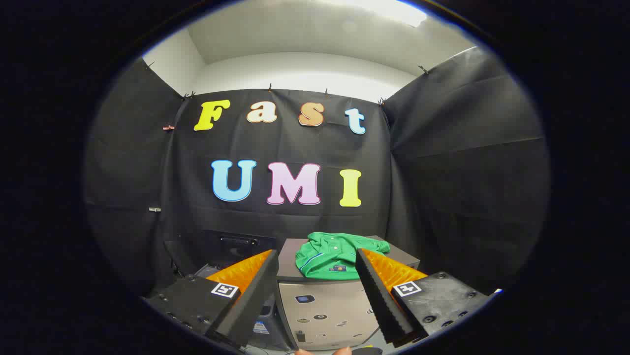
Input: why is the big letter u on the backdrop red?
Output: it's not red, it's blue
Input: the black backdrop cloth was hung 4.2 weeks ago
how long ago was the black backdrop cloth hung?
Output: the black backdrop cloth was hung 4.2 weeks ago.
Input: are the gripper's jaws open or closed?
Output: they're open
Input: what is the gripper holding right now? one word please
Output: nothing
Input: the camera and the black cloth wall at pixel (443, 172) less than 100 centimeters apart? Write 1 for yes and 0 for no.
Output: 1
